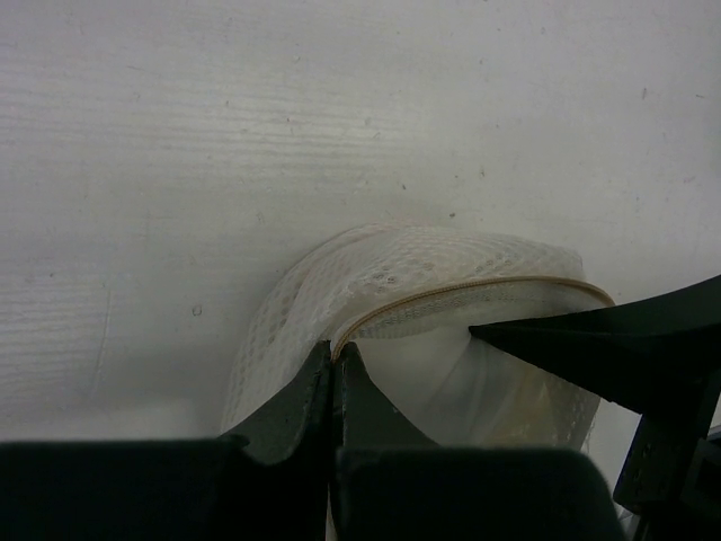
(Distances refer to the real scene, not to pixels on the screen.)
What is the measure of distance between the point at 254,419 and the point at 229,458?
0.05m

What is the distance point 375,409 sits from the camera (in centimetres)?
8.8

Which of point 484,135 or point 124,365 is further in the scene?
point 484,135

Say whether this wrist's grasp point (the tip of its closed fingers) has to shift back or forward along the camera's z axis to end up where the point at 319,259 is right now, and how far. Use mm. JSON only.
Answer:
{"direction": "forward", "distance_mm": 51}

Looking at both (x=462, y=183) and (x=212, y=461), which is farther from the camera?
(x=462, y=183)

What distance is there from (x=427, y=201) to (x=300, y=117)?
0.247 ft

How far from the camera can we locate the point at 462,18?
0.22 meters

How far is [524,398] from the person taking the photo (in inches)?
8.55

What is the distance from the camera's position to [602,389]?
0.18 m

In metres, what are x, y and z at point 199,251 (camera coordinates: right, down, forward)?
(-0.069, -0.009, 0.180)

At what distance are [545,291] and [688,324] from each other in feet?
0.22

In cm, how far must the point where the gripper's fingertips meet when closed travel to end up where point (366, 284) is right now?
2.3

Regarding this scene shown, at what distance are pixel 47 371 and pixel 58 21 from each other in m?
0.12

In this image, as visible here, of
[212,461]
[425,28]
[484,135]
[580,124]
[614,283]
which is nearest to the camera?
[212,461]

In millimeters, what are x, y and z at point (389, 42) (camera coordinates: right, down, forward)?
(10, -108, 203)

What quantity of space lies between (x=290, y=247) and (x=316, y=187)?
0.096ft

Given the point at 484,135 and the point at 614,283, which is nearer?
the point at 484,135

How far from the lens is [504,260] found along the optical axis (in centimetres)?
18.8

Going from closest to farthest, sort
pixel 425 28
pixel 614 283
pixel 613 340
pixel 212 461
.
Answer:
pixel 212 461 → pixel 613 340 → pixel 425 28 → pixel 614 283

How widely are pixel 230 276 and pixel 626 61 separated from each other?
0.27m

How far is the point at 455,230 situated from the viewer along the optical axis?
0.23m

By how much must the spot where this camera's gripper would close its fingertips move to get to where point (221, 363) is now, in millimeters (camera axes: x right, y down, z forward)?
(-55, 14, 42)

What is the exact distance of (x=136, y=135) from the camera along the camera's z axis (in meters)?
0.16

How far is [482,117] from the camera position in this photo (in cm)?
23.1

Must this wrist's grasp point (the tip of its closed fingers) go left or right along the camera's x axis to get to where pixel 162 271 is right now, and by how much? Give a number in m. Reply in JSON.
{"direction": "left", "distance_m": 0.074}

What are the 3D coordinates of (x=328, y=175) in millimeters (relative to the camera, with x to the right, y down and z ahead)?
(-18, -45, 199)

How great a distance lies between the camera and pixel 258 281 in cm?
19.2
